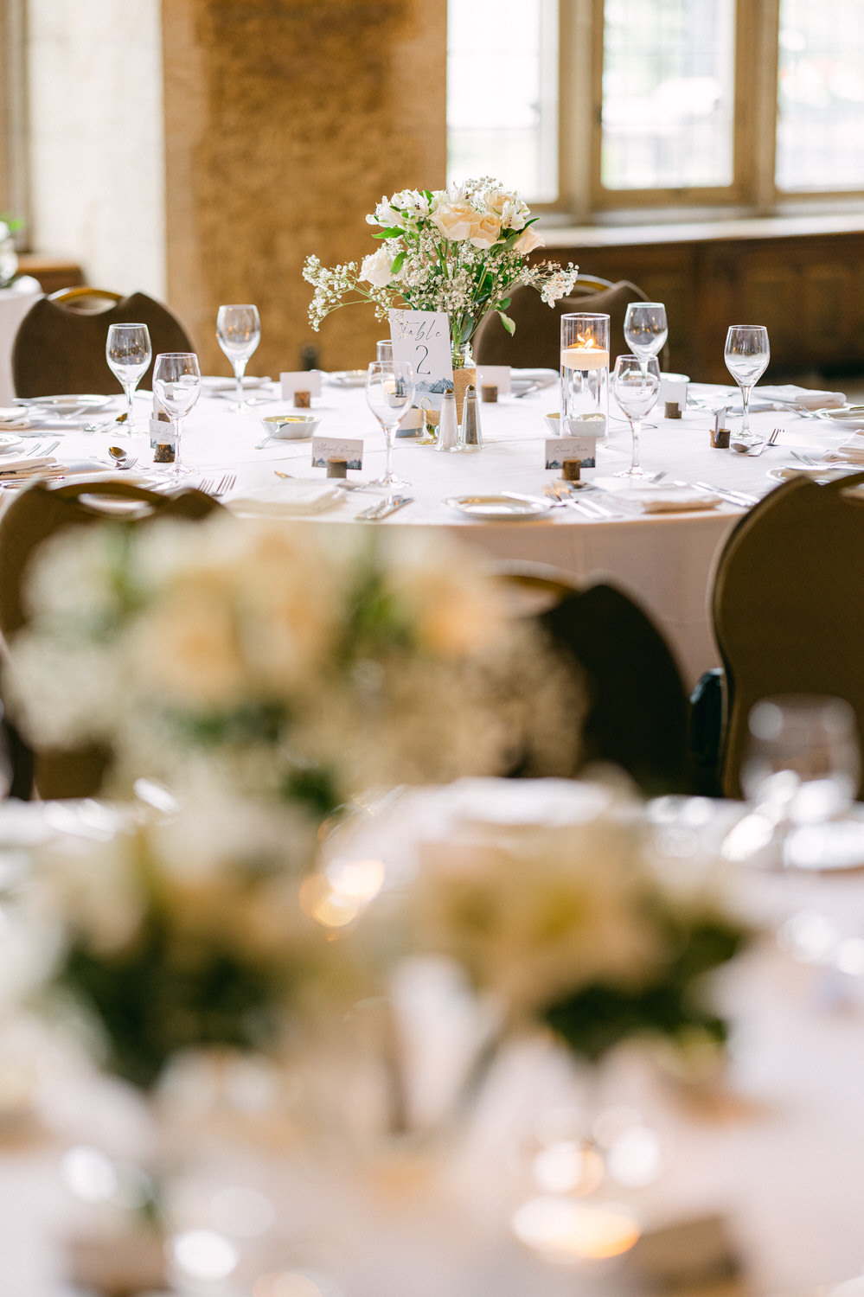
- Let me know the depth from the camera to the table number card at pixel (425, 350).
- 356 cm
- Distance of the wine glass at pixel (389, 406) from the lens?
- 328 cm
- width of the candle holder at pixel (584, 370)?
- 7 cm
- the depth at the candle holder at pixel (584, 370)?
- 363 cm
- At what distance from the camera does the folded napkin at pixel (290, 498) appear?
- 320 cm
